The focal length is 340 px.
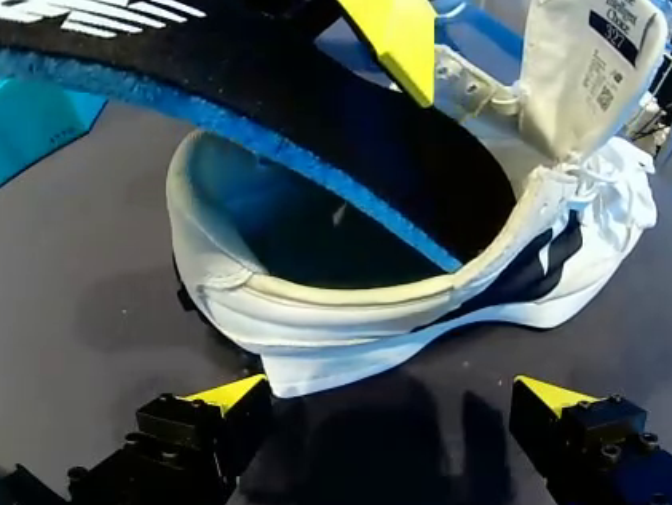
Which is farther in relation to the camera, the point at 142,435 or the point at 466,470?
the point at 466,470

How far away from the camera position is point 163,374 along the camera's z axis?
0.176m

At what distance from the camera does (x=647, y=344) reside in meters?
0.148

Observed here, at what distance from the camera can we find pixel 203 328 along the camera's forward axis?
0.190 meters

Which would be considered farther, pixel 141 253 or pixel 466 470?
pixel 141 253

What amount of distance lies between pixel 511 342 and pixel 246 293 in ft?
0.482

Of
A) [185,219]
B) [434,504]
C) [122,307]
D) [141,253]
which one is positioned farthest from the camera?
[141,253]

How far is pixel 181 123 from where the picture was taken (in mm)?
310

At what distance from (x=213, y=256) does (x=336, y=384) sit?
0.094 meters

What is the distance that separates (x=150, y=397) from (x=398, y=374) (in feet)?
0.486

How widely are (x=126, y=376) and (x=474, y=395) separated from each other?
0.209m

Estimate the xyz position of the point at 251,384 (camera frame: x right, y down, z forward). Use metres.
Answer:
(-0.029, 0.043, 0.103)

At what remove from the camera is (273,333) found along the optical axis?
113mm

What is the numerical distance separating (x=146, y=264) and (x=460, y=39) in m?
0.460

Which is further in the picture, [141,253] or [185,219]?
[141,253]

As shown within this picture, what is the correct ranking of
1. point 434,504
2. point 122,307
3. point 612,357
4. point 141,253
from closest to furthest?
point 434,504, point 612,357, point 122,307, point 141,253

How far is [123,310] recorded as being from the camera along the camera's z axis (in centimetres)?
20.1

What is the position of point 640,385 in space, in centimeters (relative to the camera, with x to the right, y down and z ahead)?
(18.8, 8.7, 13.5)

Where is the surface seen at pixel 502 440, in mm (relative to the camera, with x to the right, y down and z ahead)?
(82, 99, 140)

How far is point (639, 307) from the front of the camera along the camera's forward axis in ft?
0.534

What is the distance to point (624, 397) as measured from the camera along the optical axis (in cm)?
13.5

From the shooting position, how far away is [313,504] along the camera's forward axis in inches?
5.27

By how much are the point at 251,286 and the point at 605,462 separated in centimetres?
10.5
